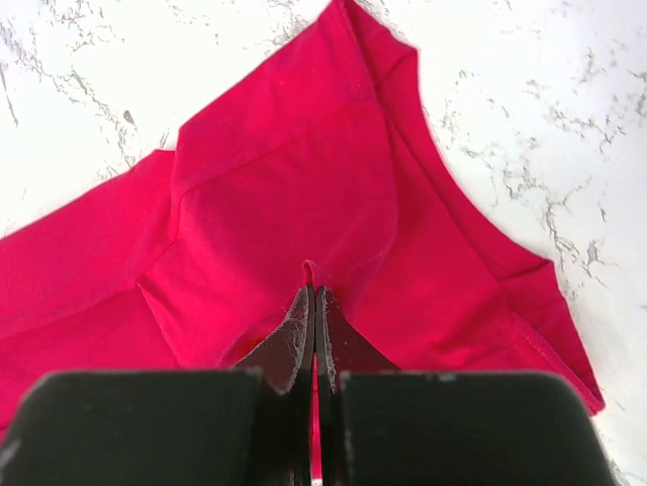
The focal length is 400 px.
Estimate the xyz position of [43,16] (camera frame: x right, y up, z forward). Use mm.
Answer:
(-239, 195, 337)

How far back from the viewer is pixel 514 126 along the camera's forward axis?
0.229 meters

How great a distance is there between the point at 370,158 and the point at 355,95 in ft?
0.136

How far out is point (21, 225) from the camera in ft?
1.117

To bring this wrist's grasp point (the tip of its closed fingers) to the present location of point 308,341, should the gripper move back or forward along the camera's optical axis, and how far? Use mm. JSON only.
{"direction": "back", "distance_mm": 54}

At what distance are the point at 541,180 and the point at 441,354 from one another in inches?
4.56

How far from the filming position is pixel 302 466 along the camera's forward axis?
0.227ft

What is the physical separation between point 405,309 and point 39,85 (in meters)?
0.356

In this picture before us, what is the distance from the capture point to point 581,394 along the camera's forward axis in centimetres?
19.2

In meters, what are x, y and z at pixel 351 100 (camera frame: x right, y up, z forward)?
(0.019, 0.092, 0.253)

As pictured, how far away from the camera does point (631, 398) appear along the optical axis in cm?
21.1

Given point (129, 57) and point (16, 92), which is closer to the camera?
point (129, 57)

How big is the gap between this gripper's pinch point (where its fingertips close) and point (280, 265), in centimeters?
11.5

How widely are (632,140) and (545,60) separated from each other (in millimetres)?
65

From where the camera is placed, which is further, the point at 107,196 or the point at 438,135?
the point at 107,196

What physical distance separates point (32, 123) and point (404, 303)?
34.6cm

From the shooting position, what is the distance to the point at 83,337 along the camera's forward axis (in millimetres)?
314

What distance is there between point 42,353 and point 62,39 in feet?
0.863

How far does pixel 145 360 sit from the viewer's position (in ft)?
0.977

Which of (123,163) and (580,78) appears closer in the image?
(580,78)

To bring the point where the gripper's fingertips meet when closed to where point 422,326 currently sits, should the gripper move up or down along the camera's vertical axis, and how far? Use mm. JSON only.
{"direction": "down", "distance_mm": 29}

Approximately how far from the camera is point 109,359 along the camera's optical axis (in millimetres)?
306

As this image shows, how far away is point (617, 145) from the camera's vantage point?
0.703ft

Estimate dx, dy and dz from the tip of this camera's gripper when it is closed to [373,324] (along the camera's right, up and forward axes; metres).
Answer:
(0.034, -0.029, 0.095)

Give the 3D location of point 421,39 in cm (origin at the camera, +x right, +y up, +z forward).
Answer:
(6.2, 12.7, 24.5)

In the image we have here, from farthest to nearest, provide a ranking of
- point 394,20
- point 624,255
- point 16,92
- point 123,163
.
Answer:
1. point 16,92
2. point 123,163
3. point 394,20
4. point 624,255

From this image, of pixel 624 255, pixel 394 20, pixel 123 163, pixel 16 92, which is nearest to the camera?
pixel 624 255
